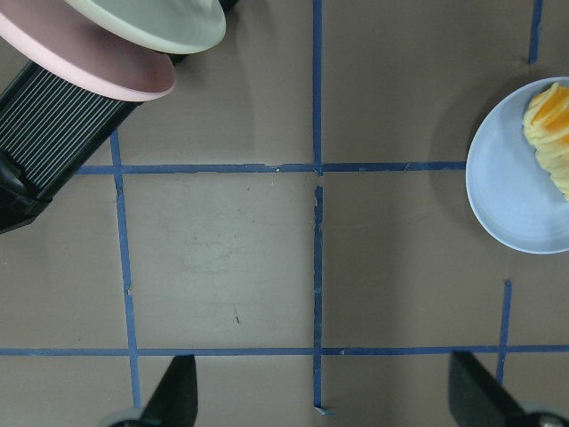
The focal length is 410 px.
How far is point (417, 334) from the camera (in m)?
0.535
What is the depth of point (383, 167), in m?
0.494
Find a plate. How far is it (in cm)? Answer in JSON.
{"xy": [516, 202], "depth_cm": 49.9}
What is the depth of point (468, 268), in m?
0.518
